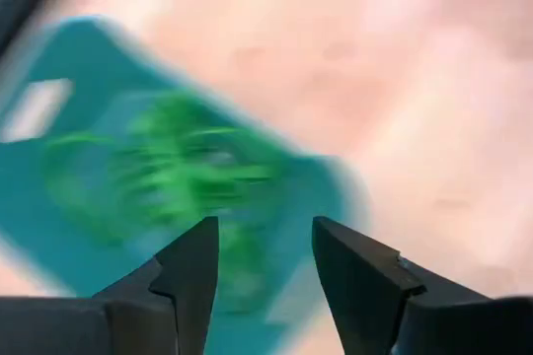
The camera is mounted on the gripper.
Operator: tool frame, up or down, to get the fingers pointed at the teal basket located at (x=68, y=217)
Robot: Move the gripper down.
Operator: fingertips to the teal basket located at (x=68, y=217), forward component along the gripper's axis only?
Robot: About 6.1 centimeters.
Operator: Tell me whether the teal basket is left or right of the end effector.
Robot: Going by the photo, left.
